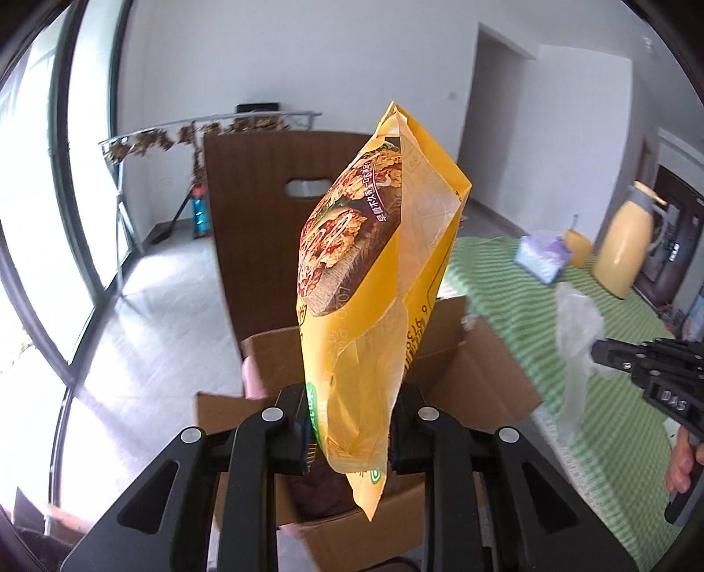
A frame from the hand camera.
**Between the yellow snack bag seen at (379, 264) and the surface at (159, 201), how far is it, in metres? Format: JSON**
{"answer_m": 2.738}

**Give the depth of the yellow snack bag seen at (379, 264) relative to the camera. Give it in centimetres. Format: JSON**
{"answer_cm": 7.3}

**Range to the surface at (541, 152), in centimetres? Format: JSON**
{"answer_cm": 236.5}

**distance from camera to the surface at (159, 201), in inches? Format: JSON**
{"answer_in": 77.9}

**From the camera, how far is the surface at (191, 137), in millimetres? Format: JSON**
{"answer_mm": 1247}

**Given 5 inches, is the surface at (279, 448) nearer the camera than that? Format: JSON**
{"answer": true}

